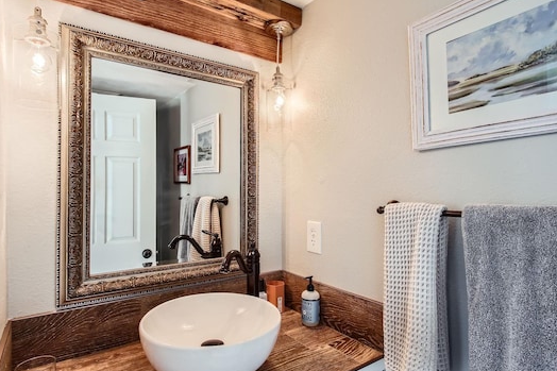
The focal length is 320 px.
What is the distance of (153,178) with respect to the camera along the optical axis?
1.14 m

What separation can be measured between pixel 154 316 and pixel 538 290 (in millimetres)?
981

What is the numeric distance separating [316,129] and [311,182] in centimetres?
22

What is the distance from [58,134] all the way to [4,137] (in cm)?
13

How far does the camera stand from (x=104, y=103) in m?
1.04

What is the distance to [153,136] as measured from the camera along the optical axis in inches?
44.7

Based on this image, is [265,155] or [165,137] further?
[265,155]

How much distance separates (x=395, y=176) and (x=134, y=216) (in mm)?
892

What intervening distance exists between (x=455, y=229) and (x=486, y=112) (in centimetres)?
32

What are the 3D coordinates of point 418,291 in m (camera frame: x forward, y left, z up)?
(0.86, -0.37, -0.28)

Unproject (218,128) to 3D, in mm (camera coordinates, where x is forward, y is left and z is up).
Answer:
(1302, 247, 234)

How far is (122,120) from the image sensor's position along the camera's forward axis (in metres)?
1.08

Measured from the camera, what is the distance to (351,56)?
118 centimetres

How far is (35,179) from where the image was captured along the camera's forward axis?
930mm

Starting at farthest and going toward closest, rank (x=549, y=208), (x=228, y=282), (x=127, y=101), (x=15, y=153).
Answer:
(x=228, y=282) > (x=127, y=101) > (x=15, y=153) > (x=549, y=208)

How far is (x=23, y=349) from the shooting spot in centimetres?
89

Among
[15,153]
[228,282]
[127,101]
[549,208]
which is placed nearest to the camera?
[549,208]

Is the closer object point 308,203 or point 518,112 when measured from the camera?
point 518,112

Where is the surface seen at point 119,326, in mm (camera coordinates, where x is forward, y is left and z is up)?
(1041, 527, -468)

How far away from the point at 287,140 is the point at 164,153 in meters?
0.56

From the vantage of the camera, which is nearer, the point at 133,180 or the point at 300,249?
the point at 133,180

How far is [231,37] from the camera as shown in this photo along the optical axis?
1322 mm

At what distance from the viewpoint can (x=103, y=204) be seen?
1.03m
